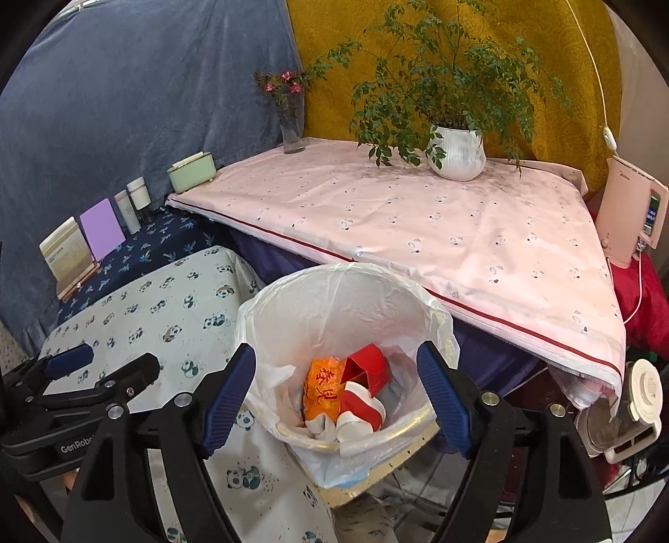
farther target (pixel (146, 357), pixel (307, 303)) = pixel (307, 303)
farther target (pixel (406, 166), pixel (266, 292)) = pixel (406, 166)
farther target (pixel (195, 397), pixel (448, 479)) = pixel (448, 479)
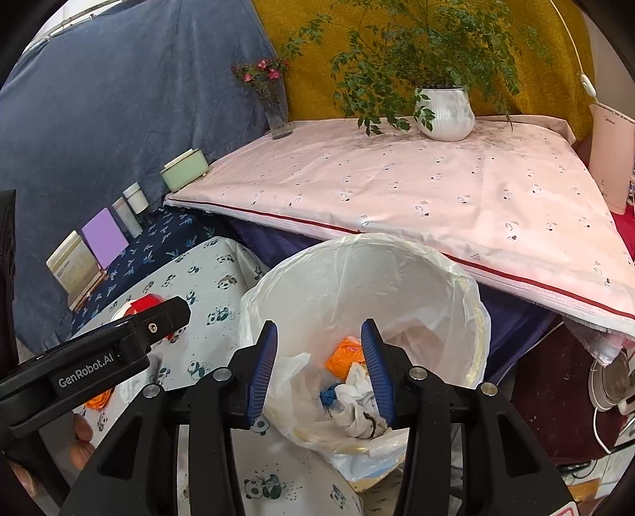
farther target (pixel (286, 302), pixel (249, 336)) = pixel (286, 302)
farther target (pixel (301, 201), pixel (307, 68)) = pixel (307, 68)
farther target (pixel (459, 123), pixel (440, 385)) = pixel (459, 123)
